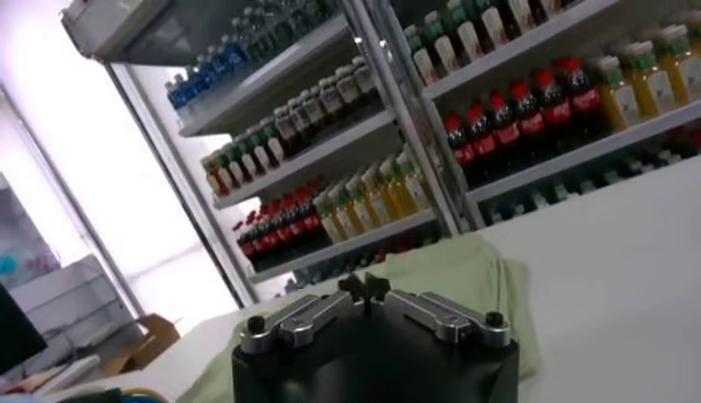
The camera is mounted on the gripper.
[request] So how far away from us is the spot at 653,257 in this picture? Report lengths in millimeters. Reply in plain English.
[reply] From the viewpoint of this photo, the spot at 653,257 is 381 millimeters away.
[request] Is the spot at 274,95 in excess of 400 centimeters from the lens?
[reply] no
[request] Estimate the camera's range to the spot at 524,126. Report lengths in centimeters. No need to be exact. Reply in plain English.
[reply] The spot at 524,126 lies at roughly 107 centimeters from the camera.
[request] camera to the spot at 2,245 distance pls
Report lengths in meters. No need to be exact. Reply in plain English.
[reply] The camera is separated from the spot at 2,245 by 2.78 meters.
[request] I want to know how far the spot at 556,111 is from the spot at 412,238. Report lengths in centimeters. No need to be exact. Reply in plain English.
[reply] The spot at 556,111 and the spot at 412,238 are 65 centimeters apart.
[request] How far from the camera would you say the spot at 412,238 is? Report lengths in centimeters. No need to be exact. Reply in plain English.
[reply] From the viewpoint of this photo, the spot at 412,238 is 141 centimeters away.
